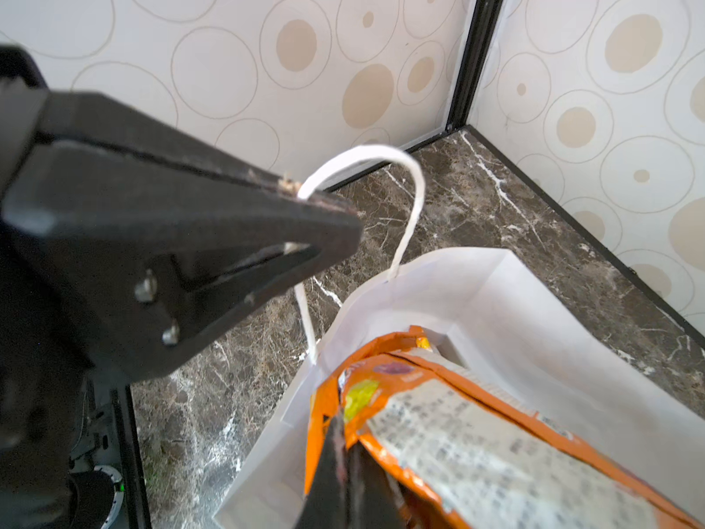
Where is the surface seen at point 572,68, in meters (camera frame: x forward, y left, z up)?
(0.434, -0.322, 0.269)

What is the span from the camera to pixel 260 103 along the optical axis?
42.8 cm

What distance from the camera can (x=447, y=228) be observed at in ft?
1.66

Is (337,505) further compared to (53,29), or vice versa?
(53,29)

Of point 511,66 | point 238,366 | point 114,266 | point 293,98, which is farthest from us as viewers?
point 511,66

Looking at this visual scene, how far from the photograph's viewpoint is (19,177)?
0.166 ft

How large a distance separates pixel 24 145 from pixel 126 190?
0.02m

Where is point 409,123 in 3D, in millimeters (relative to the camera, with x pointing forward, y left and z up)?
(614, -118, 276)

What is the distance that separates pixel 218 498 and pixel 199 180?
0.41 metres

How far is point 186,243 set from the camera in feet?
0.22

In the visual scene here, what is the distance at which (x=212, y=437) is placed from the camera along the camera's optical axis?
37.9 centimetres

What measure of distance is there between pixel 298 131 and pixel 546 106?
411mm

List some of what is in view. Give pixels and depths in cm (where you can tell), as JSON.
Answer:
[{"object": "paper bag", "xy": [569, 329], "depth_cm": 16.7}, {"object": "orange packet", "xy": [476, 440]}]

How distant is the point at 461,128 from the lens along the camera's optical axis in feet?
2.09

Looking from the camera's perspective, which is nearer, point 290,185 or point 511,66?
point 290,185

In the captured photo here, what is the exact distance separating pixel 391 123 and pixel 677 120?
402mm

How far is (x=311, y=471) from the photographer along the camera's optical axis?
0.276 feet

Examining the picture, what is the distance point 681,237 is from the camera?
15.97 inches
